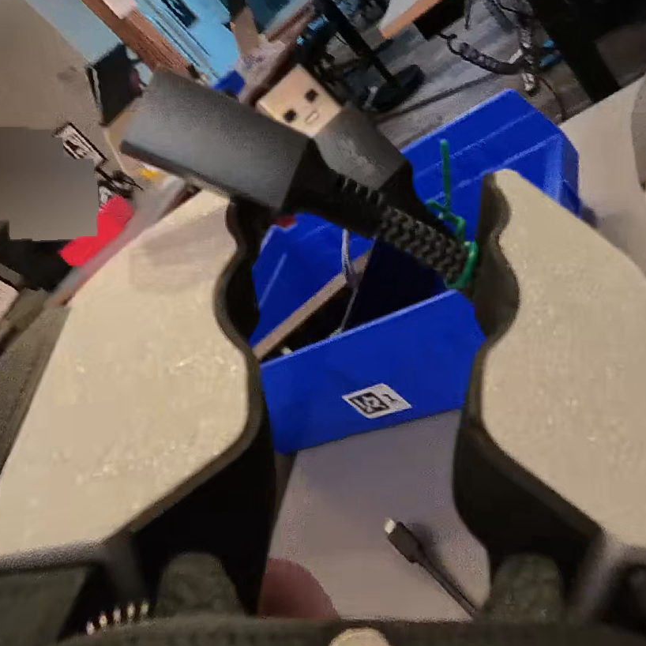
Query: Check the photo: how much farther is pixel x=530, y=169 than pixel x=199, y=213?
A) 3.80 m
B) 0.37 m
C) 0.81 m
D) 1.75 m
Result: B
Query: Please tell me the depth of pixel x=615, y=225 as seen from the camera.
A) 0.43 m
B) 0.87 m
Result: A
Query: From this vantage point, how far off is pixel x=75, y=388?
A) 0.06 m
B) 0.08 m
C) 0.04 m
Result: B
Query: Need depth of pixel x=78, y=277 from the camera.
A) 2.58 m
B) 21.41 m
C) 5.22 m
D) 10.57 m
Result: A
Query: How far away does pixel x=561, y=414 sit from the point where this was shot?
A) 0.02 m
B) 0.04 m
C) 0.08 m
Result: C
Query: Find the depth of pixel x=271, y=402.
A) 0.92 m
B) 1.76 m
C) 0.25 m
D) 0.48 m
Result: D
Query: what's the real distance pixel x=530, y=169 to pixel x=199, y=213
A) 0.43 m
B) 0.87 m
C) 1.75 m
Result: A
